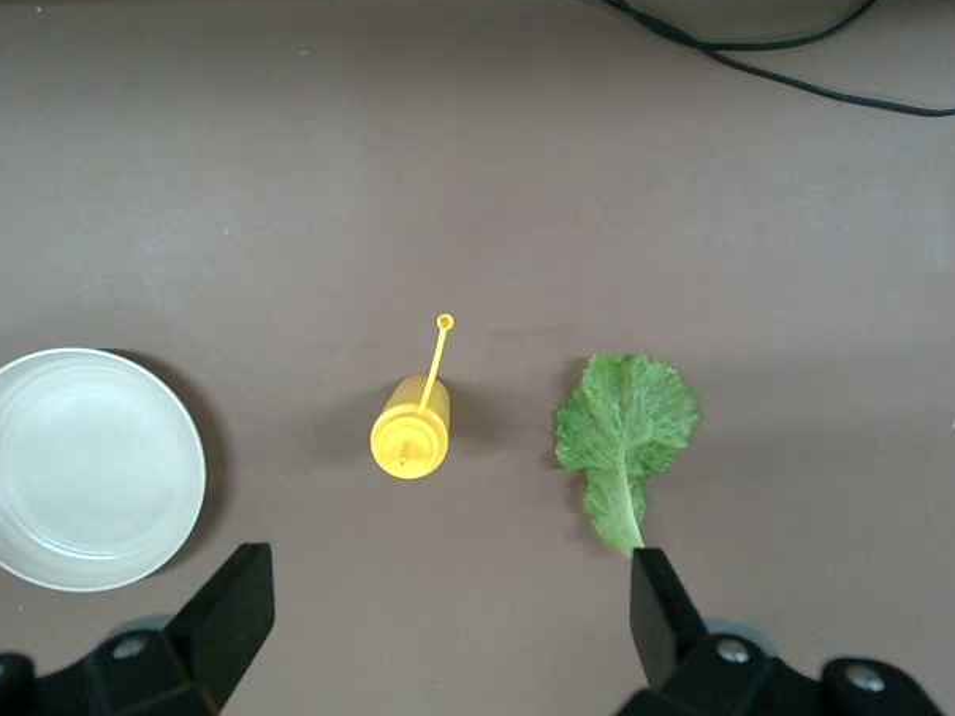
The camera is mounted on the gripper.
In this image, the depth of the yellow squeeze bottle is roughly thirty-seven centimetres.
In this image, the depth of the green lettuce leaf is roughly fifty-one centimetres.
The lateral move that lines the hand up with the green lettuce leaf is twelve centimetres to the right.
